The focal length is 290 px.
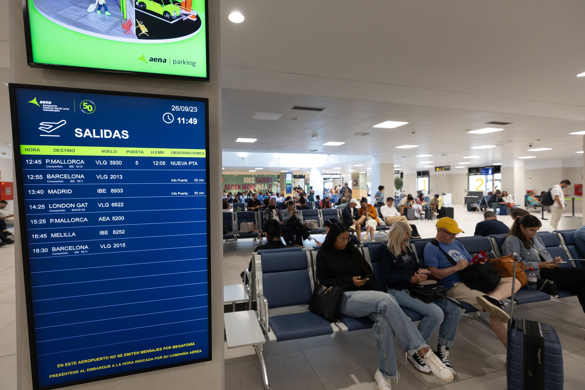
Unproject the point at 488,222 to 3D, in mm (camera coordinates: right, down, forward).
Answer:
(3266, 453, 4844)

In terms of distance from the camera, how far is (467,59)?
12.8 ft

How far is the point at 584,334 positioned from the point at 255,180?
34.2 metres

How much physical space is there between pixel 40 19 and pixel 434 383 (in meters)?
3.64

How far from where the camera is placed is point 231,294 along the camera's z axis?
322 centimetres

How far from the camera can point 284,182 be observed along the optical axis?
34377 mm

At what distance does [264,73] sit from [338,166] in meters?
21.0

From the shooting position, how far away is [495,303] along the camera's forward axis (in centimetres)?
277

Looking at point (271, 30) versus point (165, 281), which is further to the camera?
point (271, 30)

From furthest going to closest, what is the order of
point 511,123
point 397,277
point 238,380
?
point 511,123 > point 397,277 > point 238,380

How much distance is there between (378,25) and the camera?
3039 mm

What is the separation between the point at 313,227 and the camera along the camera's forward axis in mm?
8596

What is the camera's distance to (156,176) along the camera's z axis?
1.47 meters

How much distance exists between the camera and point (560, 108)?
6.63 m

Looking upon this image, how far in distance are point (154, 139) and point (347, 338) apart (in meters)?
2.99

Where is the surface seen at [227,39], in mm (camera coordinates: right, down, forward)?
(-761, -1808, 3292)

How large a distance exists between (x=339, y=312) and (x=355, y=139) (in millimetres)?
8488

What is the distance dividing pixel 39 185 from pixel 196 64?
0.95 m

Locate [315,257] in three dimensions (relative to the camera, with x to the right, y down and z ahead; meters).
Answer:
(0.26, 0.71, 3.27)

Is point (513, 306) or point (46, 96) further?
point (513, 306)

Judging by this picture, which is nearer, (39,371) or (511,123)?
(39,371)

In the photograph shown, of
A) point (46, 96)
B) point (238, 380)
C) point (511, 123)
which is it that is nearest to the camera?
point (46, 96)

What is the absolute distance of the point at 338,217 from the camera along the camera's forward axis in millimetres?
8944
